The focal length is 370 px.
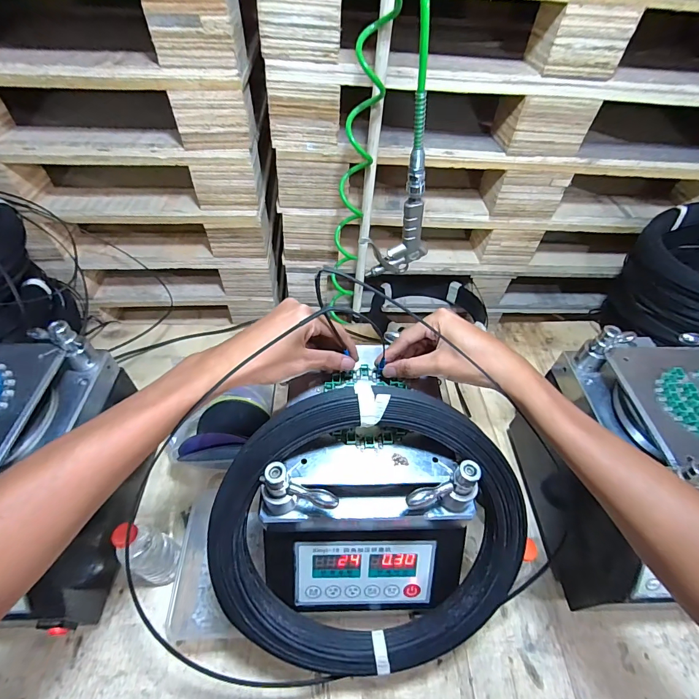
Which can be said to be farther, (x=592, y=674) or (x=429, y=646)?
(x=592, y=674)

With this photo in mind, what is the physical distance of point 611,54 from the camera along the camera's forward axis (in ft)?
1.884

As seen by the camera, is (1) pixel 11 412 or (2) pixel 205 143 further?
(2) pixel 205 143

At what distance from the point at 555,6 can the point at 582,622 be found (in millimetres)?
897

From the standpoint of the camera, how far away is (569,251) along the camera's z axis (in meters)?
0.948

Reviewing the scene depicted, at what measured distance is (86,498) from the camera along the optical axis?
0.261 meters

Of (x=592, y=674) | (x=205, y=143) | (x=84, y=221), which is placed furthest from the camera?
(x=84, y=221)

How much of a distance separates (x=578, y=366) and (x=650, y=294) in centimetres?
36.1

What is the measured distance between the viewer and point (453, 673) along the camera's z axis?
470 mm

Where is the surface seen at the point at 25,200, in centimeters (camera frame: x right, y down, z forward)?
(-63.5, -29.3, 72.2)

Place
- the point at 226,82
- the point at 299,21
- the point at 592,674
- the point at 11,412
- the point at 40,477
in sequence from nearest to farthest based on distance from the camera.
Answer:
the point at 40,477, the point at 11,412, the point at 592,674, the point at 299,21, the point at 226,82

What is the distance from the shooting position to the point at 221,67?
588mm

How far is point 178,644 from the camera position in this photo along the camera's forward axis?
0.474 m

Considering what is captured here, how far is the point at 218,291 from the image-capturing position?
958 mm

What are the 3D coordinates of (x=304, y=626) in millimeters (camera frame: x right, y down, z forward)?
(-49, 301, 399)

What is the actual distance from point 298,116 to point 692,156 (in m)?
0.785

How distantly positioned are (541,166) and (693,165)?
0.998 feet

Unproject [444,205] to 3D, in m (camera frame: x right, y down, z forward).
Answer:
(0.207, -0.313, 0.799)

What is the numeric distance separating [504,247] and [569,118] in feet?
0.849

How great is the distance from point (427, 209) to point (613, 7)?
1.273 feet

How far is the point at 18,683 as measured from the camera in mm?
445

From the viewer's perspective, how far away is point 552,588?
20.93 inches

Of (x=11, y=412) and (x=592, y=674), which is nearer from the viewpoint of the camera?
(x=11, y=412)
